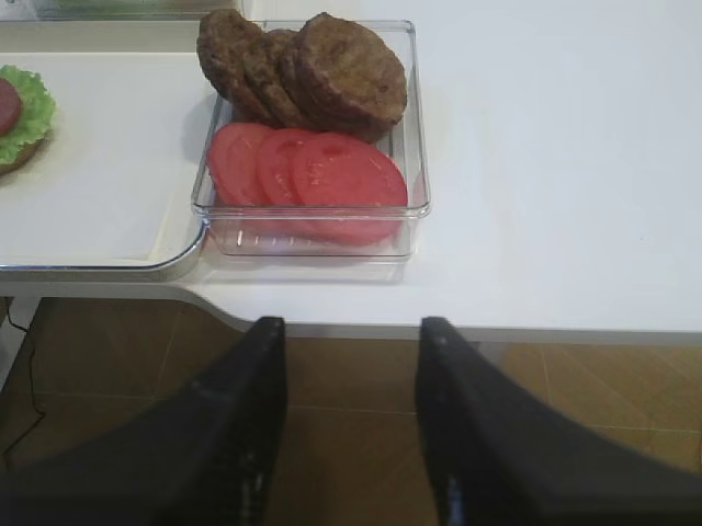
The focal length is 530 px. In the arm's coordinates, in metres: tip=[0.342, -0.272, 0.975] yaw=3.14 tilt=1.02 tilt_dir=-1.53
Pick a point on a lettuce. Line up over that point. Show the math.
Lettuce: pixel (33, 125)
Where the gripper would land: (375, 504)
Error right in the picture ≈ -0.226 m
Error up in the picture ≈ 0.235 m
Picture right, in the arm's axes = (cos(yaw), sin(yaw)) = (cos(3.14), sin(3.14)) = (-1.000, 0.002)
Picture up, in the arm's axes = (-sin(yaw), cos(yaw)) = (-0.002, -1.000)
Move = error right * picture right + error up * picture up = -0.226 * (-1.000, 0.002) + 0.235 * (-0.002, -1.000) = (0.226, -0.235) m
New position = tip + move = (0.342, -0.272) + (0.226, -0.235) = (0.568, -0.507) m
Distance to move = sqrt(0.226^2 + (-0.235)^2) = 0.326 m
Lined up to begin with (within 0.02 m)? 0.326 >= 0.02, so no
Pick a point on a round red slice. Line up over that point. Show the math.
Round red slice: pixel (11, 103)
Where the gripper would land: (375, 504)
Error right in the picture ≈ -0.243 m
Error up in the picture ≈ 0.249 m
Picture right, in the arm's axes = (cos(yaw), sin(yaw)) = (cos(3.14), sin(3.14)) = (-1.000, 0.002)
Picture up, in the arm's axes = (-sin(yaw), cos(yaw)) = (-0.002, -1.000)
Move = error right * picture right + error up * picture up = -0.243 * (-1.000, 0.002) + 0.249 * (-0.002, -1.000) = (0.243, -0.249) m
New position = tip + move = (0.342, -0.272) + (0.243, -0.249) = (0.585, -0.521) m
Distance to move = sqrt(0.243^2 + (-0.249)^2) = 0.348 m
Lined up to begin with (within 0.02 m)? 0.348 >= 0.02, so no
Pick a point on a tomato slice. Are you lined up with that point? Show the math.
Tomato slice: pixel (235, 145)
Where the gripper would land: (375, 504)
Error right in the picture ≈ -0.078 m
Error up in the picture ≈ 0.190 m
Picture right, in the arm's axes = (cos(yaw), sin(yaw)) = (cos(3.14), sin(3.14)) = (-1.000, 0.002)
Picture up, in the arm's axes = (-sin(yaw), cos(yaw)) = (-0.002, -1.000)
Move = error right * picture right + error up * picture up = -0.078 * (-1.000, 0.002) + 0.190 * (-0.002, -1.000) = (0.078, -0.190) m
New position = tip + move = (0.342, -0.272) + (0.078, -0.190) = (0.420, -0.462) m
Distance to move = sqrt(0.078^2 + (-0.190)^2) = 0.205 m
Lined up (within 0.02 m)? 0.205 >= 0.02, so no
